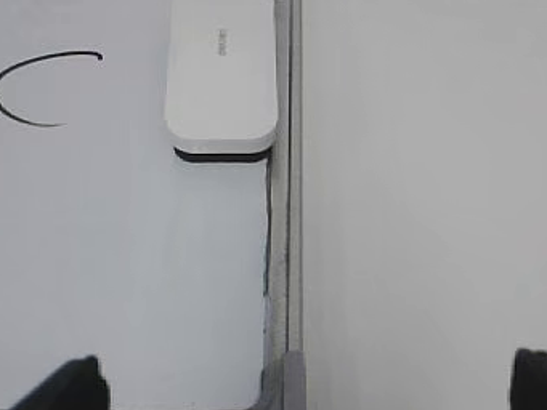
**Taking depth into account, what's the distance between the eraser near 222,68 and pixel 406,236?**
146 millimeters

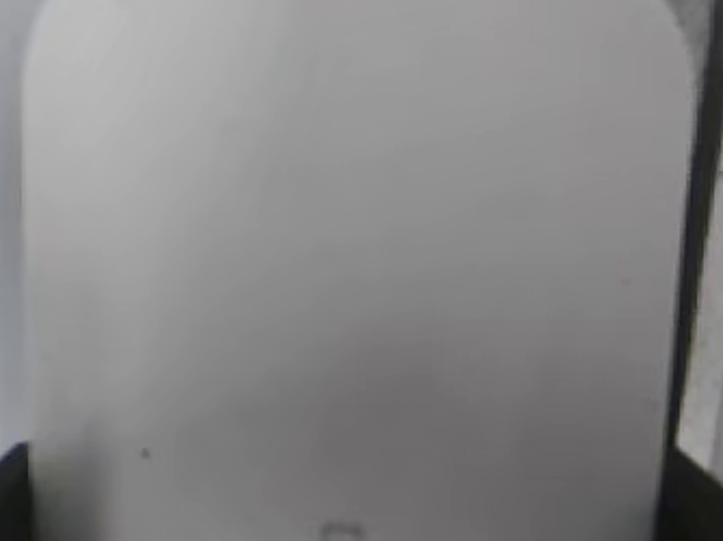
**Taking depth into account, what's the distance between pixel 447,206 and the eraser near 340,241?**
10 millimeters

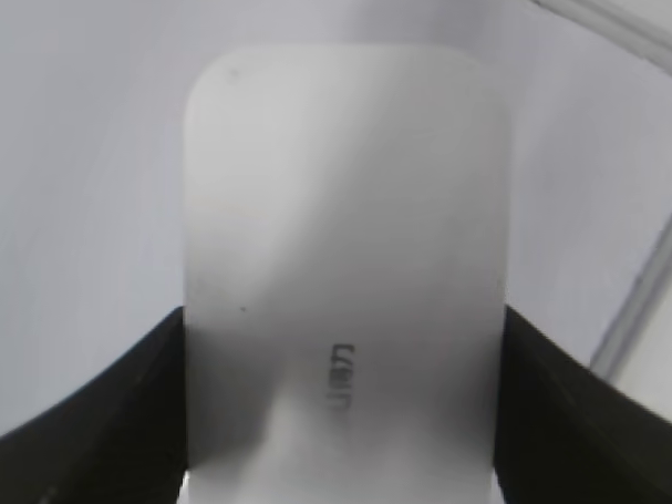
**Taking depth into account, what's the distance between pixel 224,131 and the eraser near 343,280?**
35 millimeters

